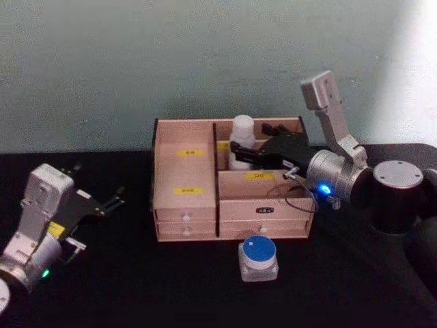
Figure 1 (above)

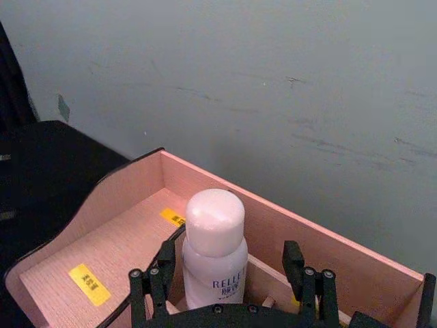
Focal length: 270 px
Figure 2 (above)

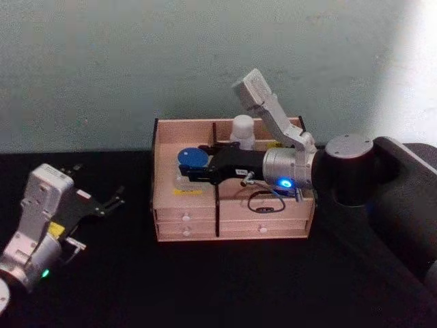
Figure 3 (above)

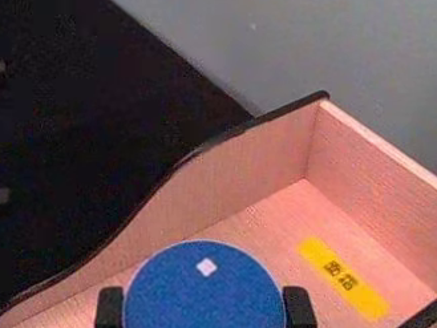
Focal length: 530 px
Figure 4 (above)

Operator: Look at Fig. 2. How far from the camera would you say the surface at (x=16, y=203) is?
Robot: Roughly 449 millimetres.
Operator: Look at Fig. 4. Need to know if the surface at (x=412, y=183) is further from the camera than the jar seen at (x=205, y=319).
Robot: Yes.
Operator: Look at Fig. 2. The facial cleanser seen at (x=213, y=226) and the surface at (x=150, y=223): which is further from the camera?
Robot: The surface at (x=150, y=223).
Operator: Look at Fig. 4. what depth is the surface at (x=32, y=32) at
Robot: Roughly 578 millimetres.
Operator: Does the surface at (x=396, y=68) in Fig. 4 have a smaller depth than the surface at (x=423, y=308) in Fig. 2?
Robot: No.
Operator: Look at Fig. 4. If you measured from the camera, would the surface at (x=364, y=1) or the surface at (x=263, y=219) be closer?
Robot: The surface at (x=263, y=219).
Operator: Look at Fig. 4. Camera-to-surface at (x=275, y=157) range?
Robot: Roughly 270 millimetres.
